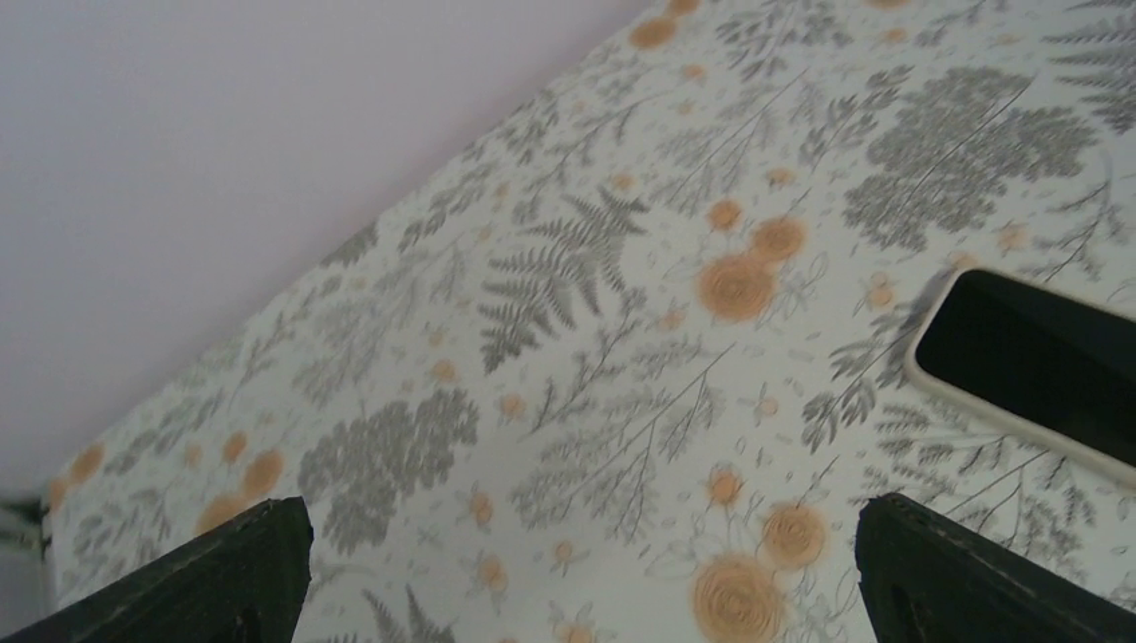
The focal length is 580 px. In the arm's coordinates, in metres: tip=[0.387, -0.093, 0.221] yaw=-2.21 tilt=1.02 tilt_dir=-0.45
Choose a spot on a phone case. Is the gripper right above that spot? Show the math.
Phone case: pixel (1099, 461)
Going straight down, the gripper lands at: (718, 627)
Error right in the picture ≈ 0.167 m
Error up in the picture ≈ 0.058 m
Picture right, in the arm's axes = (cos(yaw), sin(yaw)) = (cos(-2.21), sin(-2.21)) = (-0.597, -0.803)
Picture up, in the arm's axes = (-sin(yaw), cos(yaw)) = (0.803, -0.597)
Move = error right * picture right + error up * picture up = 0.167 * (-0.597, -0.803) + 0.058 * (0.803, -0.597) = (-0.053, -0.169) m
Goal = tip + move = (0.387, -0.093) + (-0.053, -0.169) = (0.334, -0.262) m
Distance to move = sqrt((-0.053)^2 + (-0.169)^2) = 0.177 m
Lined up (within 0.02 m)? 0.177 >= 0.02, so no
